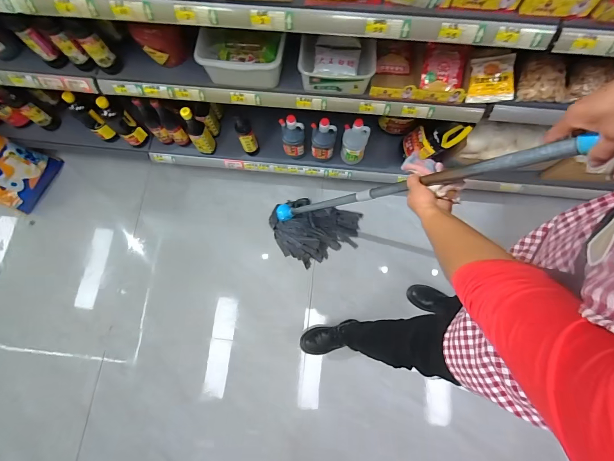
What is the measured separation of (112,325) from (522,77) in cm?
165.4

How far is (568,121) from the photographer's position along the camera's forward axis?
14.39 inches

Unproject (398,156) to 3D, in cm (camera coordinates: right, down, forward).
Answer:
(36.5, -29.4, 121.2)

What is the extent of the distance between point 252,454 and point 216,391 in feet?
0.83

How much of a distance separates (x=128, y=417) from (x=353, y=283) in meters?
1.00

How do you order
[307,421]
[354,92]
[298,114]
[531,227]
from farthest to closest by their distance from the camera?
[531,227]
[307,421]
[298,114]
[354,92]

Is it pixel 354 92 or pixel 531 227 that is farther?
pixel 531 227

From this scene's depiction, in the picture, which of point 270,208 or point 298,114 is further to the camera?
point 270,208

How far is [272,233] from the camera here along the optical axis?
132.9 cm

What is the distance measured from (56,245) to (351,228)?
4.174ft

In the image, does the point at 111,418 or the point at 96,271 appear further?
the point at 96,271

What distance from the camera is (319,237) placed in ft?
4.15

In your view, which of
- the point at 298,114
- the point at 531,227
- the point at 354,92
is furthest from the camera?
the point at 531,227

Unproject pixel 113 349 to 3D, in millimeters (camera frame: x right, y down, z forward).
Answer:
(-784, 479, 1235)

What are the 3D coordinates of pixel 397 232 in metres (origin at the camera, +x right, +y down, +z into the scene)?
(0.380, 0.009, 1.290)

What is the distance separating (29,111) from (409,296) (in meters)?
1.64

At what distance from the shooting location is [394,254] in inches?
50.07

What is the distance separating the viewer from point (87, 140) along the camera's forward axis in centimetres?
134.4

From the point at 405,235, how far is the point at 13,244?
1632 millimetres

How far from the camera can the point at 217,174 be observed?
128.7 cm

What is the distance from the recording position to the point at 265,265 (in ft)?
4.15

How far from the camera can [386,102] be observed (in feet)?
2.92

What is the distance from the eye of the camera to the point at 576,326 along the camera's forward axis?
0.22 meters
